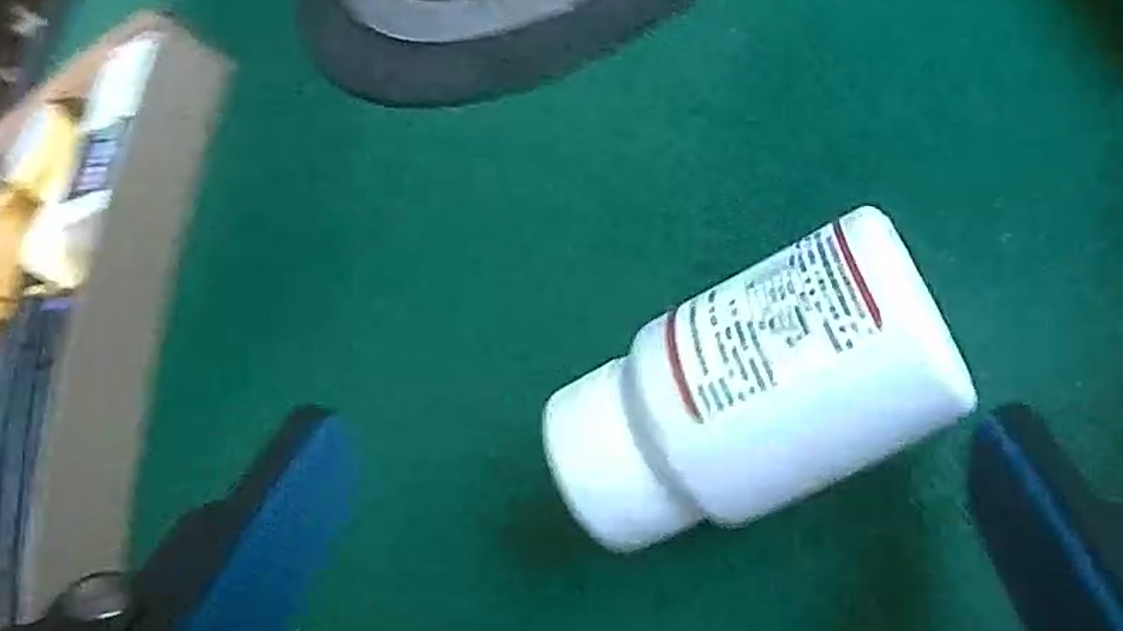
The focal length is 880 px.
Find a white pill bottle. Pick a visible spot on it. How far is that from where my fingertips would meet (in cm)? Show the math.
Where the fingertips would meet: pixel (663, 431), depth ≈ 12.9 cm
White pill bottle: pixel (814, 366), depth ≈ 11.7 cm
Forward = object depth - fingertip depth = 11.7 - 12.9 = -1.2 cm
Right of the fingertips ≈ 2.1 cm
Down from the fingertips ≈ -1.2 cm
Straight-line distance = sqrt(forward^2 + right^2 + down^2) = sqrt((-1.2)^2 + 2.1^2 + (-1.2)^2) = 2.7 cm
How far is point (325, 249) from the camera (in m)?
0.232
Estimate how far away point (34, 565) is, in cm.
19.4
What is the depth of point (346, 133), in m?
0.249
